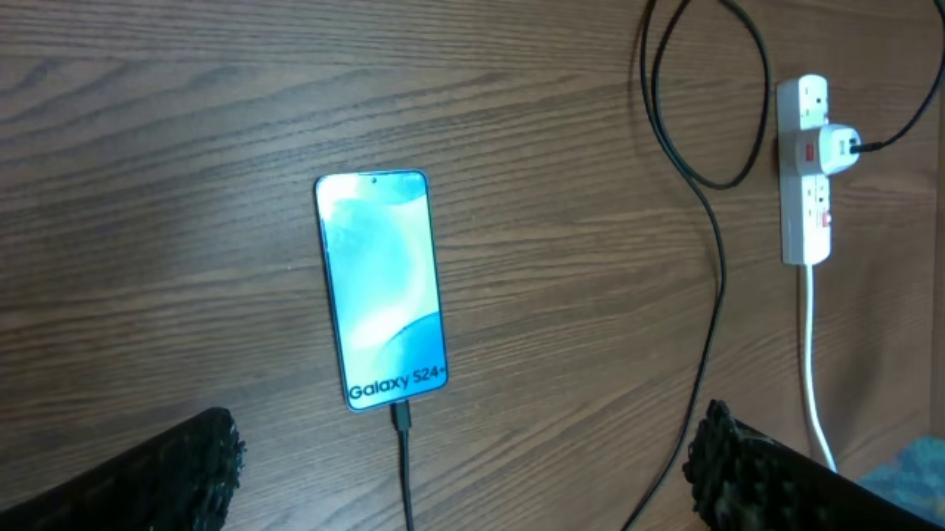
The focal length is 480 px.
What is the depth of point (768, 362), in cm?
55.6
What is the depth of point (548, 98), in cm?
38.4
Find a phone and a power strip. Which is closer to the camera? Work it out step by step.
Phone: pixel (372, 204), depth ≈ 31.6 cm
Power strip: pixel (805, 219), depth ≈ 52.5 cm
Comparison: 31.6 < 52.5
Closer to the camera: phone
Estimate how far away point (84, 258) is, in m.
0.255
